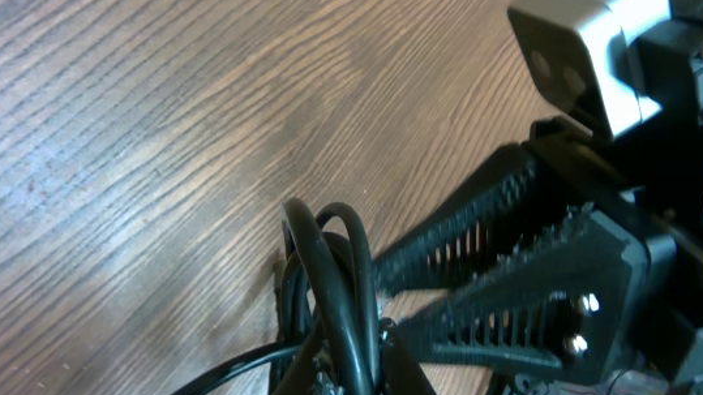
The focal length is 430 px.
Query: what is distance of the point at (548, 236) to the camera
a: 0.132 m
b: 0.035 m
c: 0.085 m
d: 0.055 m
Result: a: 0.132 m
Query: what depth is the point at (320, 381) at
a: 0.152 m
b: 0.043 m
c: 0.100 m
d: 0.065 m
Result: d: 0.065 m
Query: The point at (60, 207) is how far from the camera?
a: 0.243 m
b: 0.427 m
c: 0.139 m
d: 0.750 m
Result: a: 0.243 m
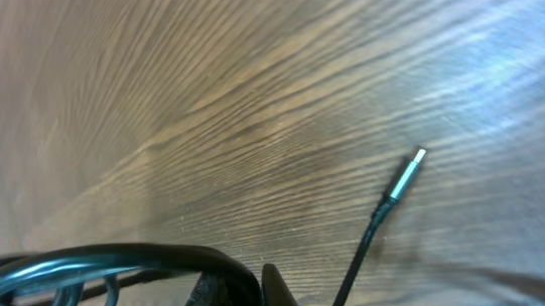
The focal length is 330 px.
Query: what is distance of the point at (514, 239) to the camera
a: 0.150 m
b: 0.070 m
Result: a: 0.150 m
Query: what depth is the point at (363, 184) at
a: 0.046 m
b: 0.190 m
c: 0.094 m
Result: b: 0.190 m
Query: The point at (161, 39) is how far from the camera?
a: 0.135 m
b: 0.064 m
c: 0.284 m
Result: c: 0.284 m
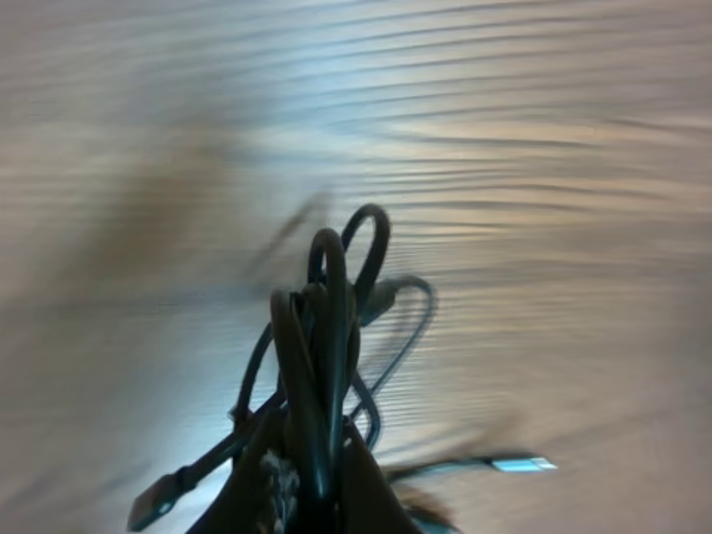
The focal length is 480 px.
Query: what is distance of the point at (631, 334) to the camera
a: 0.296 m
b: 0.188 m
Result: a: 0.296 m
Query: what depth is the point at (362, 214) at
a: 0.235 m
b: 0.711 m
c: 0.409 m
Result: a: 0.235 m
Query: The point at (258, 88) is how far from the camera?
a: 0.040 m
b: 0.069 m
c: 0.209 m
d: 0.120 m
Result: c: 0.209 m
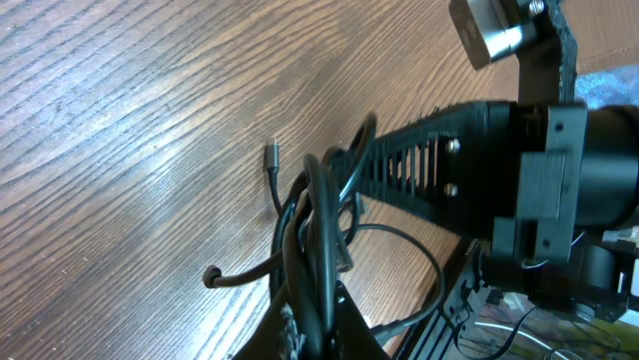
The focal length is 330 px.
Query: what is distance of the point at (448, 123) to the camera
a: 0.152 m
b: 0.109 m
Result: a: 0.152 m
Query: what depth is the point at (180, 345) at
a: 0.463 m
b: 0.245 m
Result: b: 0.245 m
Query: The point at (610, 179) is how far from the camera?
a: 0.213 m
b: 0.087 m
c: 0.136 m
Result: c: 0.136 m
